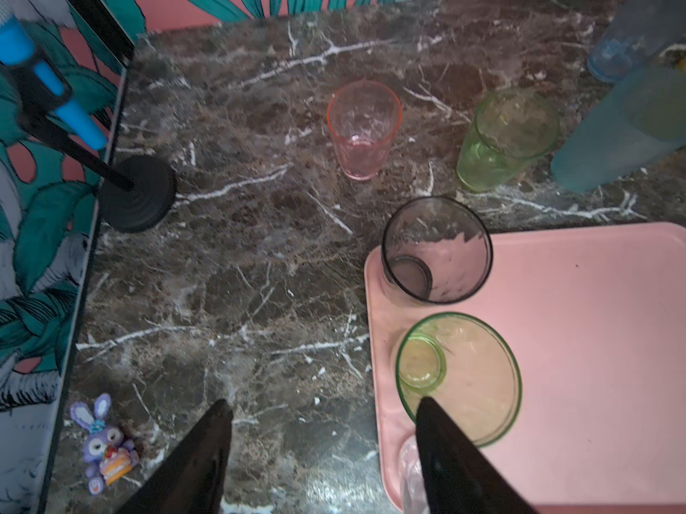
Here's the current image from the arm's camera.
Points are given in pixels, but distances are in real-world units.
Work out how far pixel (x=76, y=306) is from pixel (x=284, y=141). A rough figure will do. Reply in plain English. -> Estimated: 40 cm.
Find the distance between pixel (x=159, y=121) and the camera. A rough figure will do. Reply in plain English. -> I'd estimate 44 cm.
I'd like the distance from the camera to pixel (x=284, y=141). A rough figure will do. Reply in plain English. -> 42 cm from the camera.
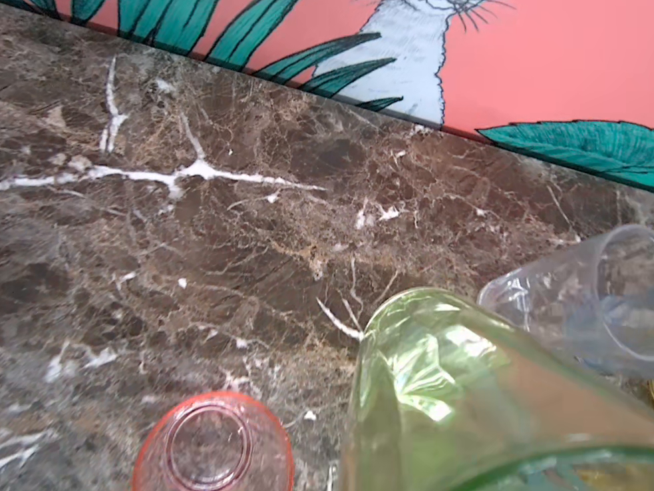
Work out how far pixel (x=653, y=108) is from pixel (x=412, y=99). A rough figure will do. Reply in plain English. -> Estimated: 22 cm.
Find the distance between pixel (x=175, y=140) and the camera. A rough figure will do. Reply in plain English. -> I'd estimate 36 cm.
I'd like the distance from the camera to pixel (x=316, y=425). A rough figure will do. Reply in plain English. -> 34 cm from the camera.
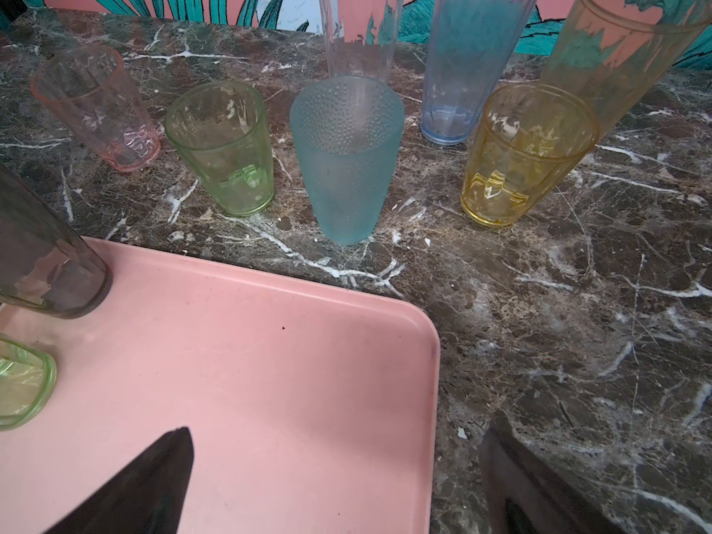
Work out how far pixel (x=147, y=91) is from pixel (x=512, y=394). A rough figure will do. Reply in plain English. -> Estimated: 55 cm.
Find the distance between pixel (x=106, y=390) and the camera. A rough figure will do. Reply in plain English. -> I'd estimate 23 cm.
I'd like the distance from the camera to pixel (x=512, y=394). A rough figure will do. Reply in plain English. -> 24 cm from the camera.
